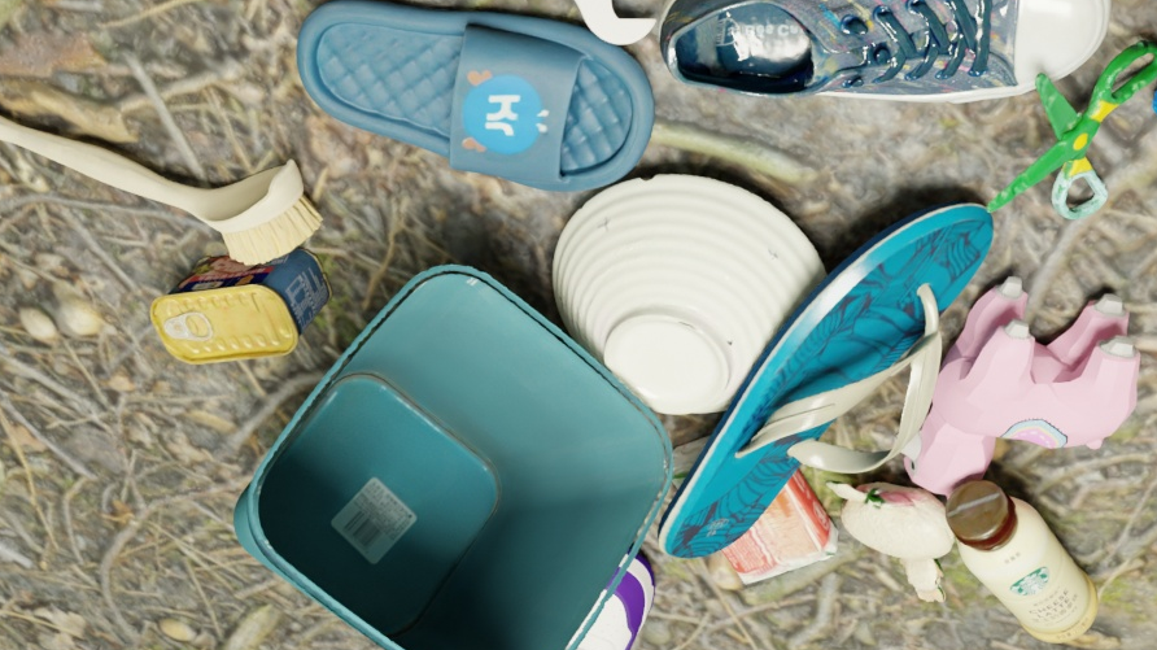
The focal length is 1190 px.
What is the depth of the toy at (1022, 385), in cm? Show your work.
Opposite edges: (935, 383), (1138, 382)
True size parallel to the image plane ≈ 12.4 cm
Size in pixels = √((1138 - 935)² + (383 - 382)²) = 203 px
Depth = focal length × true size / size in pixels = 1190 × 12.4 / 203 = 72.7 cm
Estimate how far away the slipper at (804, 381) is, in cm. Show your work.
Opposite edges: (955, 204), (721, 550)
True size parallel to the image plane ≈ 24.8 cm
Size in pixels = √((955 - 721)² + (550 - 204)²) = 418 px
Depth = focal length × true size / size in pixels = 1190 × 24.8 / 418 = 70.6 cm
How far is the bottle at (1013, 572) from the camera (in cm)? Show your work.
Opposite edges: (955, 488), (1088, 629)
True size parallel to the image plane ≈ 12.5 cm
Size in pixels = √((1088 - 955)² + (629 - 488)²) = 194 px
Depth = focal length × true size / size in pixels = 1190 × 12.5 / 194 = 76.7 cm
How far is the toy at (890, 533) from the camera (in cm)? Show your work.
Opposite edges: (827, 484), (942, 590)
True size parallel to the image plane ≈ 10.4 cm
Size in pixels = √((942 - 827)² + (590 - 484)²) = 156 px
Depth = focal length × true size / size in pixels = 1190 × 10.4 / 156 = 79.3 cm
